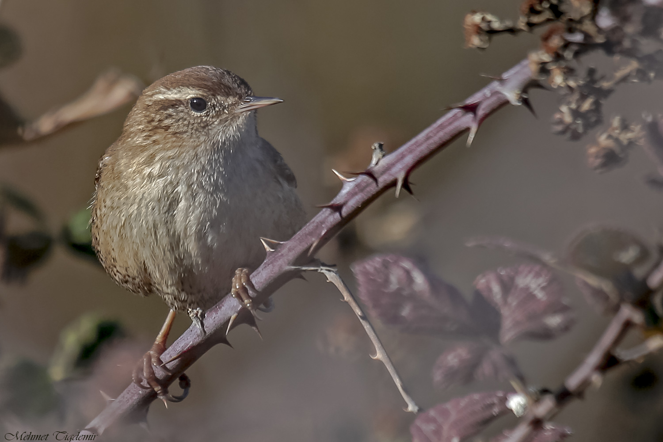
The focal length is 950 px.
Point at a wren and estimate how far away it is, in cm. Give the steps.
Location: (189, 196)
Edge pixels: (155, 390), (216, 69)
Size in pixels = sqrt((216 - 155)^2 + (390 - 69)^2) = 327 px
True size ≈ 8.2 cm
Distance from the camera = focal length * true size / size in pixels = 950 * 8.2 / 327 = 23.8 cm
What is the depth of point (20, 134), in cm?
20.2
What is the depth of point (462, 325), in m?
0.139
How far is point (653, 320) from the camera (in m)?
0.133
